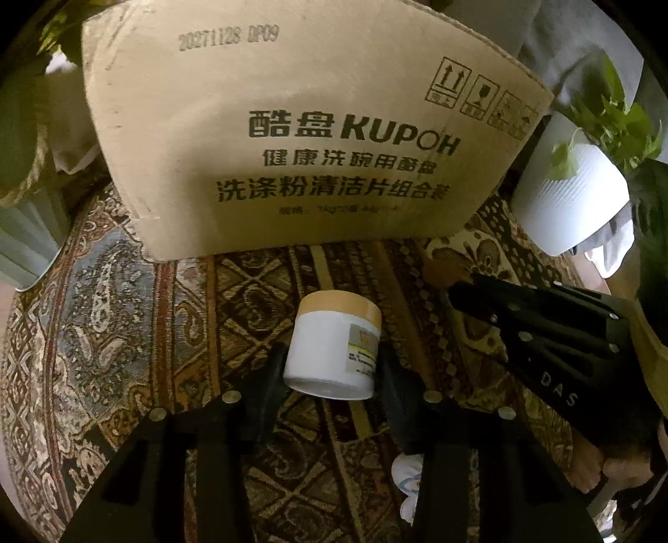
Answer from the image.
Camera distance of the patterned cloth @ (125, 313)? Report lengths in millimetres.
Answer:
114
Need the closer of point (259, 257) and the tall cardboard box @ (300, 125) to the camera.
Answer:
tall cardboard box @ (300, 125)
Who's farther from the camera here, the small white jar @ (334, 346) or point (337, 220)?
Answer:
point (337, 220)
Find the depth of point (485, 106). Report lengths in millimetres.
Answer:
84
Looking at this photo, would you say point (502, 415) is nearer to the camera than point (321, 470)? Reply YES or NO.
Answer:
YES
